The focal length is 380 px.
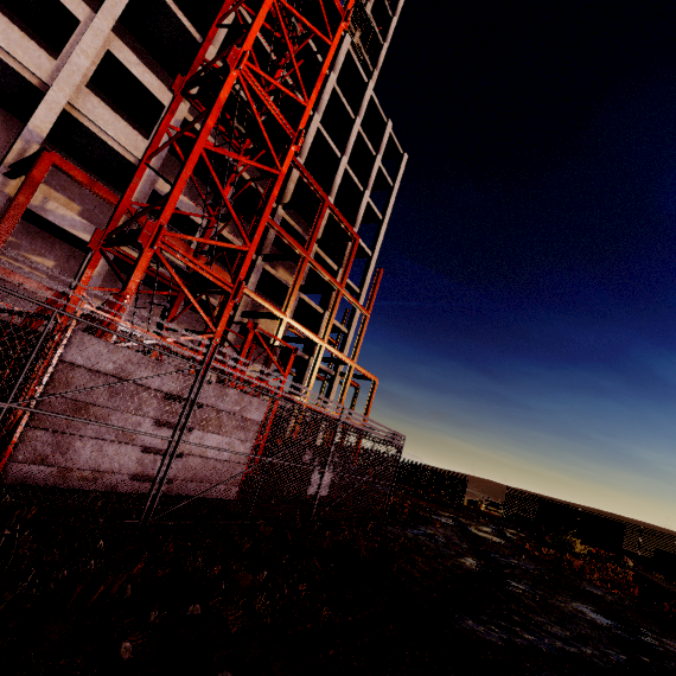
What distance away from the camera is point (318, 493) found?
8450 mm

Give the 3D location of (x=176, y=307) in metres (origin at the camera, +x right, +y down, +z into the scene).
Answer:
(-4.69, -0.87, 11.20)

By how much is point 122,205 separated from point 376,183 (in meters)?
32.6

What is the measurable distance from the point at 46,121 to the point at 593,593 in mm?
24609

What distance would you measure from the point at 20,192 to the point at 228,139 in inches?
254

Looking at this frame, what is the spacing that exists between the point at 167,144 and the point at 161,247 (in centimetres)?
338

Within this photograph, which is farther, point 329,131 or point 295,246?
point 329,131

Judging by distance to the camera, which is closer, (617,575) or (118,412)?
(118,412)

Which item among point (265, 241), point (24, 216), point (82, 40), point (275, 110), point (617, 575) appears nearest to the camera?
point (275, 110)

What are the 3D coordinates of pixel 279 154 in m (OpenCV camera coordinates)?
(-3.13, -9.80, 20.76)

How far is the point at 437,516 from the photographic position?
1812 cm

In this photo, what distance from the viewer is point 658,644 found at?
6911 mm

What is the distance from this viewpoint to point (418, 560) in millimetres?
7844

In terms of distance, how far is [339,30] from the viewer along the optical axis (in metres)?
12.5

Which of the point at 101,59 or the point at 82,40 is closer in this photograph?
the point at 82,40

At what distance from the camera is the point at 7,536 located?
132 inches

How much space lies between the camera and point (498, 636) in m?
5.03

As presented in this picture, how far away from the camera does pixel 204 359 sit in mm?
5856

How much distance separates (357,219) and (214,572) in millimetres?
32125

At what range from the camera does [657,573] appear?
18.9 metres

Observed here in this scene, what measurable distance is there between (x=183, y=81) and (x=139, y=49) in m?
15.8

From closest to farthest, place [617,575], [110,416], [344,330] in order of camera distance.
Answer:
[110,416]
[617,575]
[344,330]

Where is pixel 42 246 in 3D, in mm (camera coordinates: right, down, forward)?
(-14406, -4462, 19117)
